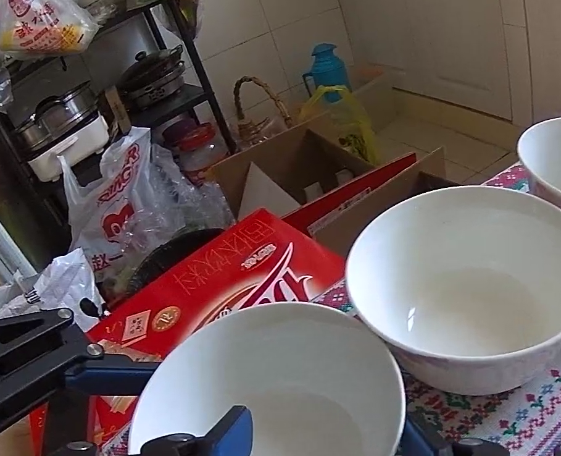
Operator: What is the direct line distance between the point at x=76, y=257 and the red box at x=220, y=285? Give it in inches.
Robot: Roughly 12 in in a straight line.
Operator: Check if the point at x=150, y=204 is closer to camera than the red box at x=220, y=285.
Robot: no
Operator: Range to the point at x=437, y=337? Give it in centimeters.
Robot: Maybe 21 cm.
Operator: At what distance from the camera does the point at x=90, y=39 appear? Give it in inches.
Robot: About 38 in.
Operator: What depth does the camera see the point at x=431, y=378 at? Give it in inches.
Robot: Close to 7 in.
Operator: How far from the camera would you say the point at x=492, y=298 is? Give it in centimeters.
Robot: 21 cm.
